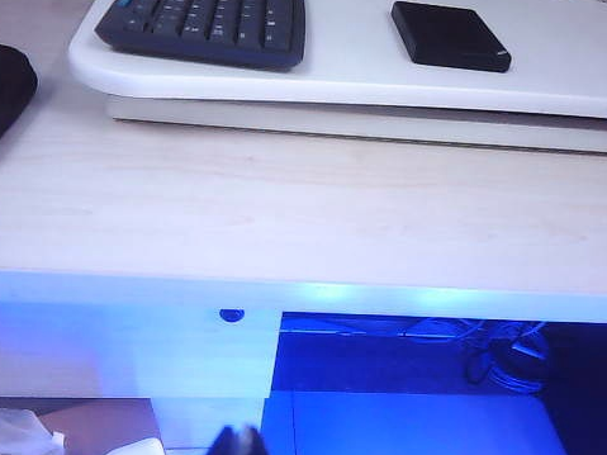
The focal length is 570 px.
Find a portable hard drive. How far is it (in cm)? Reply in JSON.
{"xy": [450, 37], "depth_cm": 48.6}
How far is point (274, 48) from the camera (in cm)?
41.3
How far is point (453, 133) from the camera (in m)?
0.459
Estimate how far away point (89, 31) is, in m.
0.429
